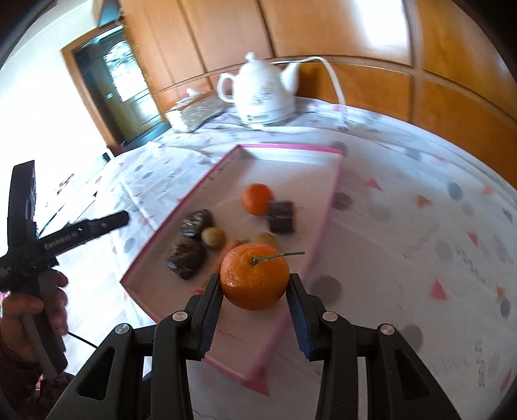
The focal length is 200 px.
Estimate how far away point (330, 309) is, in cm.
15.8
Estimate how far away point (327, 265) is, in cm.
18.7
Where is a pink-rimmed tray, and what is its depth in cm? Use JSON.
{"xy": [302, 174], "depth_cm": 28.1}
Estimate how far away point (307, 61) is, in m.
0.362
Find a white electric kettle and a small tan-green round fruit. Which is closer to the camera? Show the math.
White electric kettle: pixel (264, 91), depth ~ 36.8 cm
Small tan-green round fruit: pixel (212, 236), depth ~ 21.6 cm
Compare the depths: 21.6 < 36.8
Closer: small tan-green round fruit
